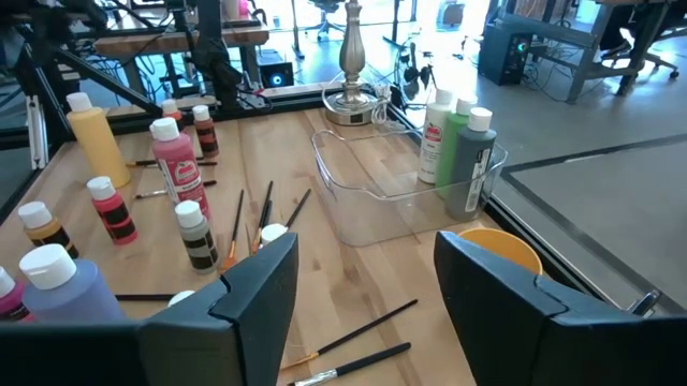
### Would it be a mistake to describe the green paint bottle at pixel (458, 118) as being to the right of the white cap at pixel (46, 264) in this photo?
no

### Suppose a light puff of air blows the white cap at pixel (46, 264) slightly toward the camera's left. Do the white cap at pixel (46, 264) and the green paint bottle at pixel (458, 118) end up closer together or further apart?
further apart

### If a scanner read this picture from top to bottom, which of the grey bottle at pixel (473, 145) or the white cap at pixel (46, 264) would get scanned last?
the white cap

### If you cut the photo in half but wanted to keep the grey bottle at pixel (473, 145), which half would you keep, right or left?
right

